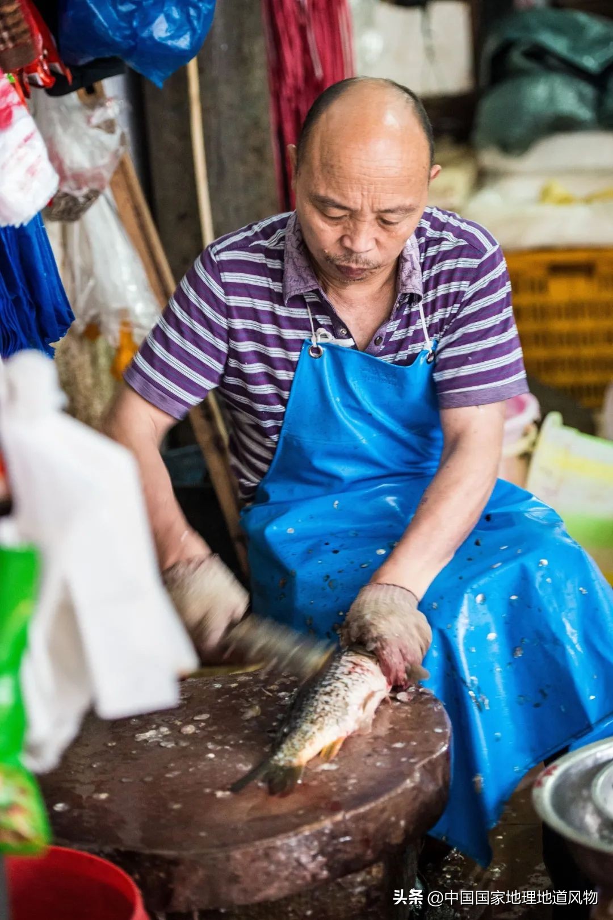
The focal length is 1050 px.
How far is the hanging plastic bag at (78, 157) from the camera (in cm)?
327.3
